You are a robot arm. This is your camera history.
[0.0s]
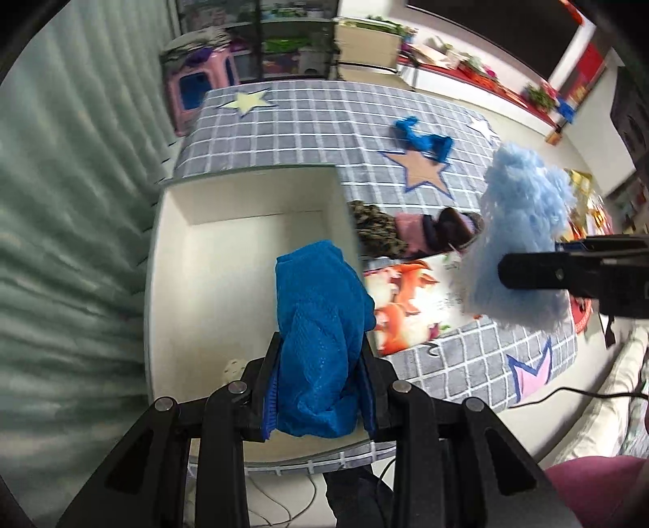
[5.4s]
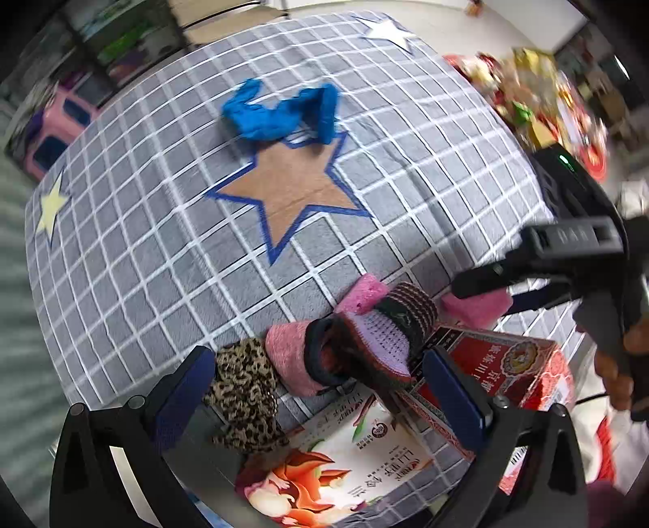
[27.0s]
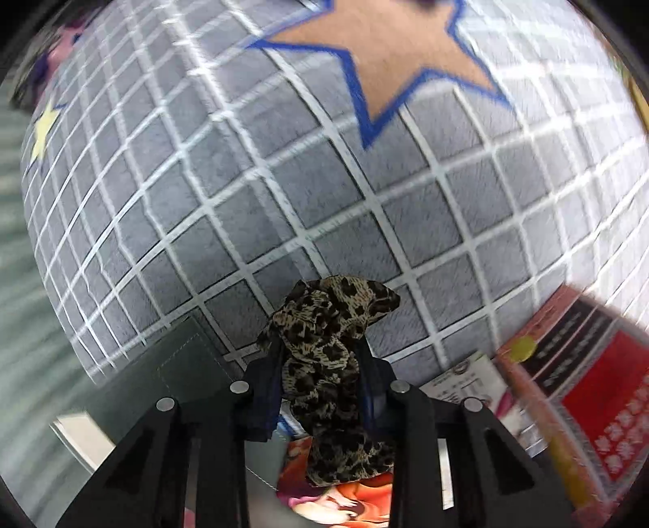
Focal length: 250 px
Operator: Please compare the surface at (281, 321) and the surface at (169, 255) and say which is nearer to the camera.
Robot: The surface at (281, 321).
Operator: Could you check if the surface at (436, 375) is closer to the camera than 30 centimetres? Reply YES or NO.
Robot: YES.
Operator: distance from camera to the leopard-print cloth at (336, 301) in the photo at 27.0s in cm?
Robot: Around 10.5 centimetres.
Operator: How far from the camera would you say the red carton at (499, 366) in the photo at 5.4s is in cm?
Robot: Around 10.9 centimetres.
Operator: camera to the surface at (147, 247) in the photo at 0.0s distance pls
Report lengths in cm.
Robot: Around 80.0 centimetres.
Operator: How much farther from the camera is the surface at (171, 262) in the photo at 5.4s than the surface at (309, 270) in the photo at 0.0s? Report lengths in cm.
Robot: 10.3 centimetres.
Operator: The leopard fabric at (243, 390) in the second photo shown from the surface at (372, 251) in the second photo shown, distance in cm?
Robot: Around 16.4 centimetres.
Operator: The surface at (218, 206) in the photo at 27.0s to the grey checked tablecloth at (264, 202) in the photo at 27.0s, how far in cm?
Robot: Around 2.5 centimetres.
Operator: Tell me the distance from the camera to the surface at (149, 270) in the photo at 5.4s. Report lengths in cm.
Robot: Around 21.0 centimetres.
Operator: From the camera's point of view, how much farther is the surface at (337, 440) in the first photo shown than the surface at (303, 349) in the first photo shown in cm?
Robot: Around 10.1 centimetres.
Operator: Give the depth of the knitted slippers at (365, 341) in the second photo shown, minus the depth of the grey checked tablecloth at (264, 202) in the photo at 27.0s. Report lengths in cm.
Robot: 3.9 centimetres.
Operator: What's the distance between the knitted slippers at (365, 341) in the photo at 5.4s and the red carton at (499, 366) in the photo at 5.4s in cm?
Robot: Around 8.6 centimetres.
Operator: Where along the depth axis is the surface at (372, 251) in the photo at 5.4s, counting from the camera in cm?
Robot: Around 22.8 centimetres.
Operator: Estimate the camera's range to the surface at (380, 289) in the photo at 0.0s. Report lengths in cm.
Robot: Around 24.8 centimetres.
